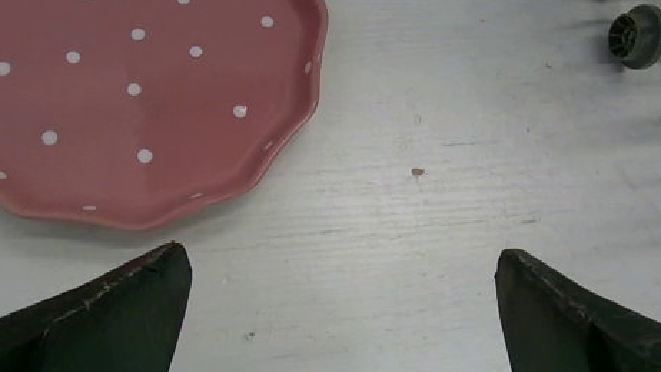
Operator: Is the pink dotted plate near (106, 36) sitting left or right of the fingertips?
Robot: Left
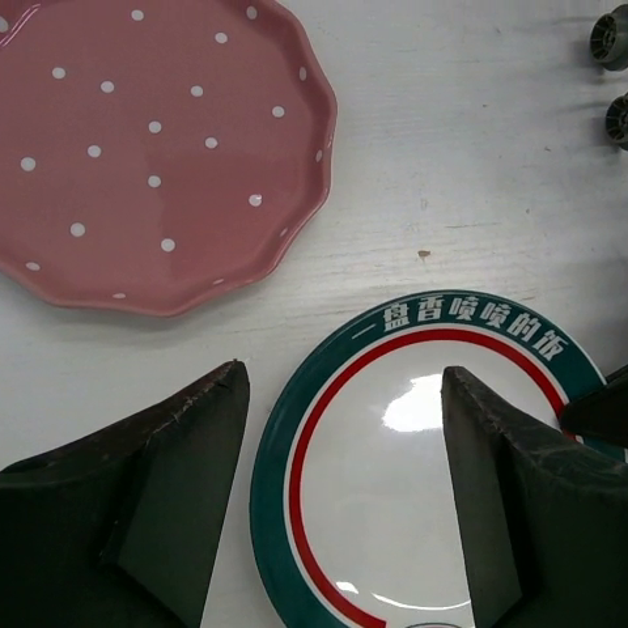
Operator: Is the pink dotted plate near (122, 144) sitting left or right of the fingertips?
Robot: Left
